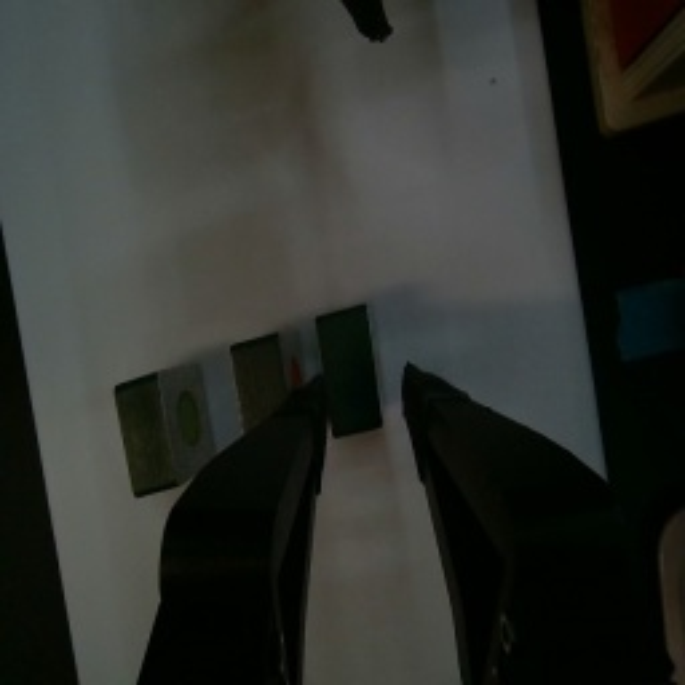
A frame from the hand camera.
Camera-to-point at (584, 477) range?
A: 14.1 centimetres
B: 47.7 centimetres
C: 26.0 centimetres
D: 7.7 centimetres
Answer: D
If I'm looking through this camera, how far away is the point at (86, 258)?
A: 37.5 centimetres
B: 20.1 centimetres
Answer: B
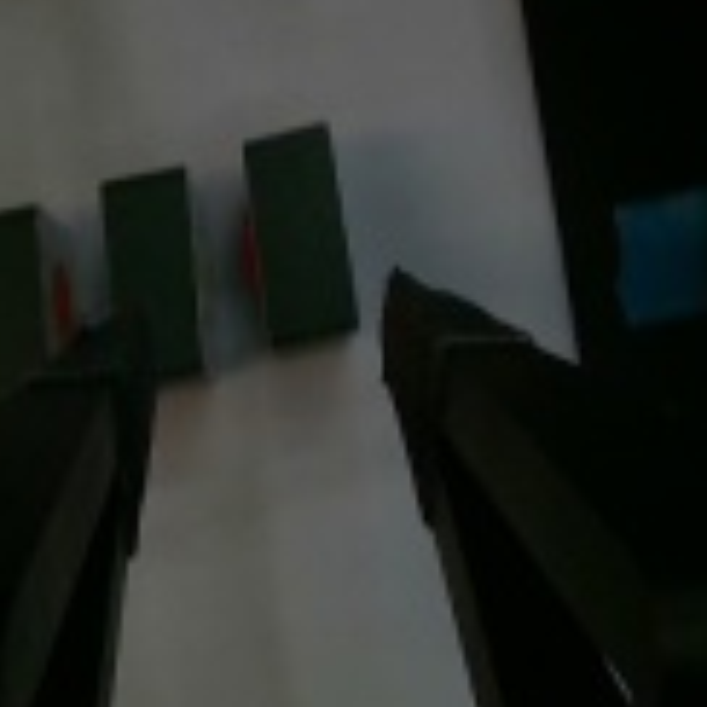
Camera-to-point at (176, 8) range?
A: 23.0 centimetres
B: 46.4 centimetres
Answer: A
If I'm looking through this camera, how far away is the point at (153, 153)?
A: 10.9 centimetres
B: 2.5 centimetres
C: 5.2 centimetres
D: 22.8 centimetres
Answer: D
